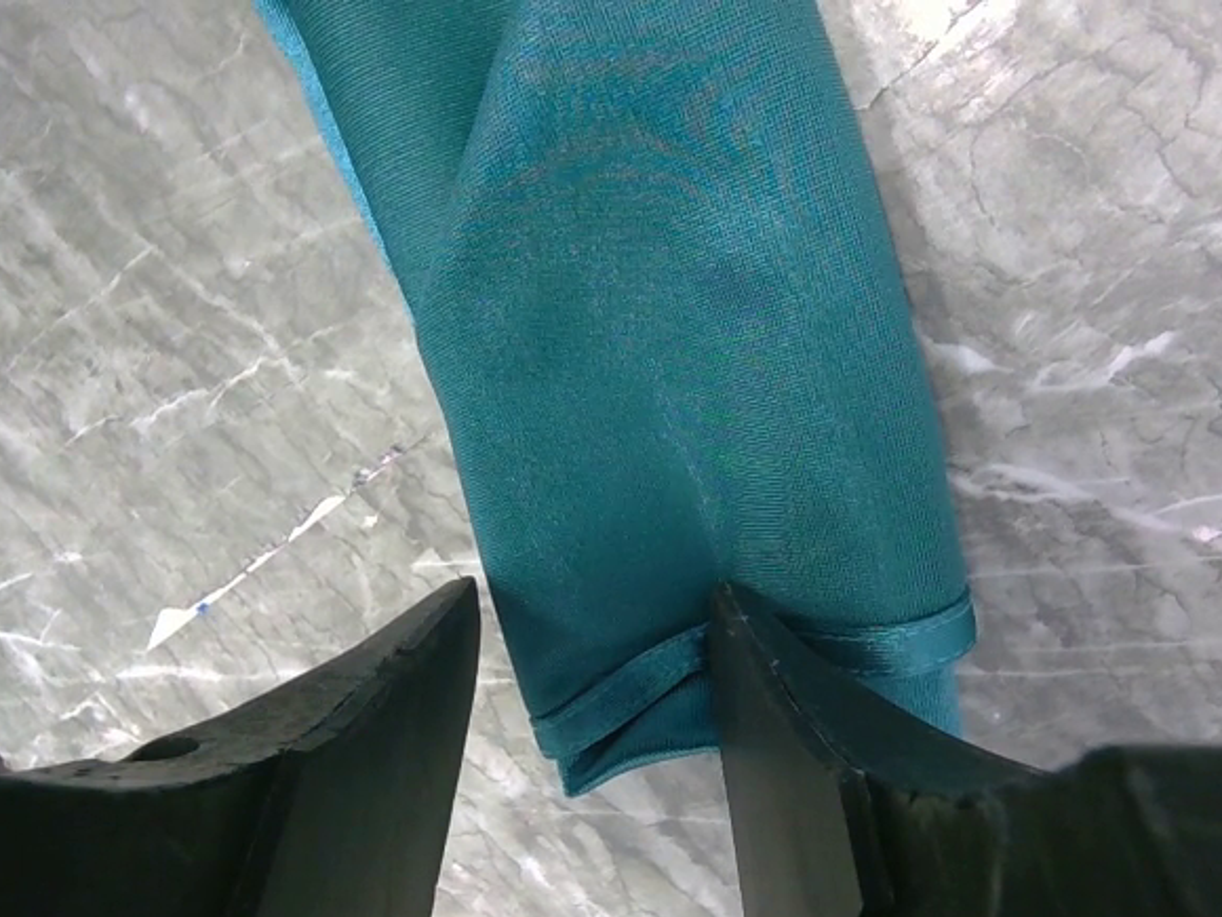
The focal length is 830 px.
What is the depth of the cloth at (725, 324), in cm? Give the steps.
True span ≈ 7.5 cm
Endpoints: (448, 421), (896, 265)
Apparent span = √((896 - 448)² + (421 - 265)²) = 474 px
Distance from the camera = focal length × true span / apparent span = 830 × 7.5 / 474 = 13.1 cm
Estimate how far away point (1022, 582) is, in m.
0.138
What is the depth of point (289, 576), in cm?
19.6
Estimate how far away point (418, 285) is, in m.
0.136
